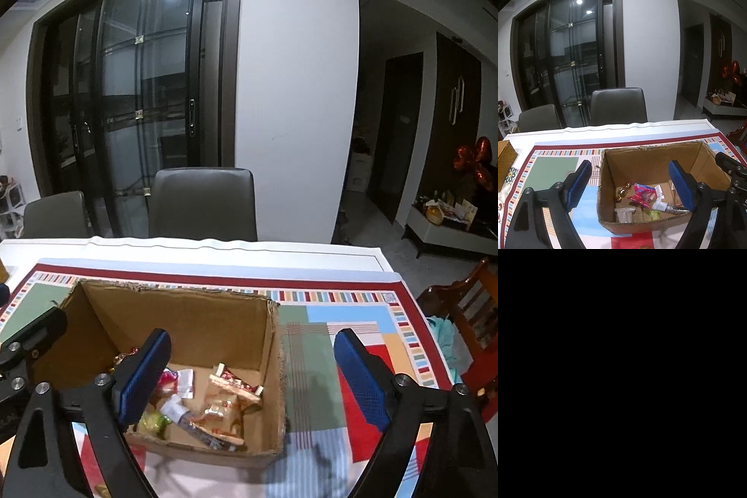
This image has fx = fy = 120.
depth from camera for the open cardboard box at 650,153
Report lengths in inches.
9.2 in
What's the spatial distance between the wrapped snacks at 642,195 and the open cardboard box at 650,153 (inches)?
4.2 in
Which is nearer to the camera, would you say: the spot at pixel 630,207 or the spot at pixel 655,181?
the spot at pixel 630,207
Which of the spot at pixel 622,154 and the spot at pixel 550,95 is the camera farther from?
the spot at pixel 550,95
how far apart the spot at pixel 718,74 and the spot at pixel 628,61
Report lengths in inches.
79.1 in
